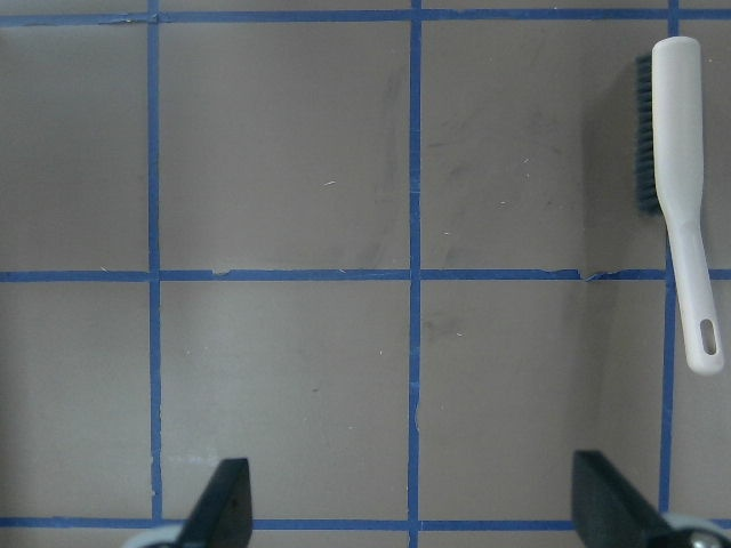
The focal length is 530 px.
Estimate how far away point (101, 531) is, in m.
0.509
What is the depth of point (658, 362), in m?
0.496
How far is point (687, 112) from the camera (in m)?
0.433
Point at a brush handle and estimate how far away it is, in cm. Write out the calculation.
Pixel: (676, 56)
Endpoints: (672, 38), (697, 372)
Apparent span = √((697 − 672)² + (372 − 38)²) = 335 px
Actual span ≈ 27.1 cm
Distance = focal length × actual span / apparent span = 530 × 27.1 / 335 = 42.9 cm
